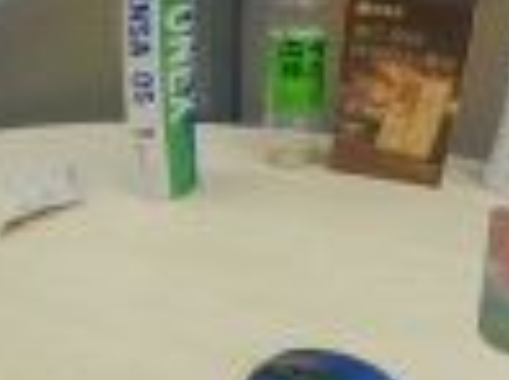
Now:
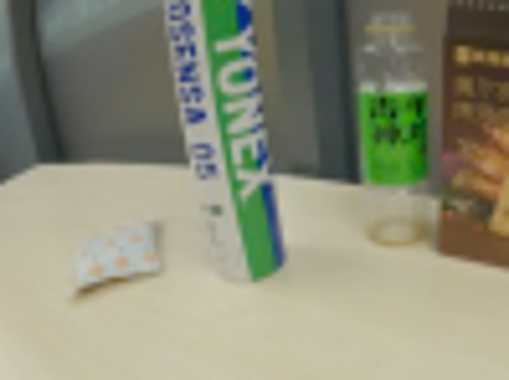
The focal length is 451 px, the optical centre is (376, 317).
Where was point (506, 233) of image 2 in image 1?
[390, 148]
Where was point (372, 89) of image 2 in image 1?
[280, 34]
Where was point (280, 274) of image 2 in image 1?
[194, 193]
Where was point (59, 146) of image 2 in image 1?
out of view
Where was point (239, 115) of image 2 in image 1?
[177, 49]
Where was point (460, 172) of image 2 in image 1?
[352, 100]
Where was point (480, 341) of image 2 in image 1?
[380, 226]
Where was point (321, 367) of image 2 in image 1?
[252, 250]
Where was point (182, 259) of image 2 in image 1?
[100, 190]
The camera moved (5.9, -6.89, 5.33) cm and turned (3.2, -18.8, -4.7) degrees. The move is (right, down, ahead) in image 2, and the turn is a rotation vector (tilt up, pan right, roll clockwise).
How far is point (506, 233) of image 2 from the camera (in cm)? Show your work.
Same point in image 1: (390, 148)
Lens distortion: too large to triangulate
Depth ≈ 35.9 cm
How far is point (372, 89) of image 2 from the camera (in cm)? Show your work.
Same point in image 1: (280, 34)
Lens distortion: too large to triangulate
Depth ≈ 33.0 cm
